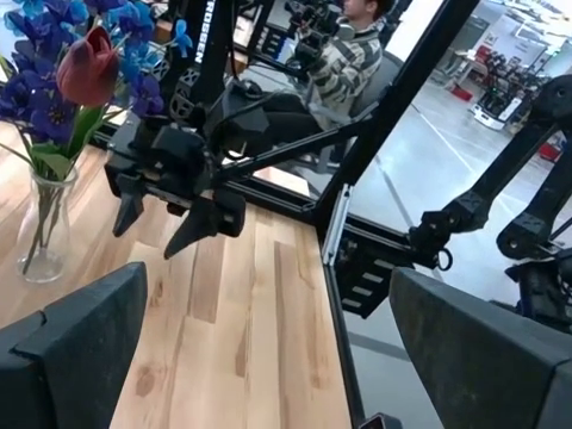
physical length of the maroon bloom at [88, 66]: 5.5 cm
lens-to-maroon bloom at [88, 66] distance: 26.8 cm
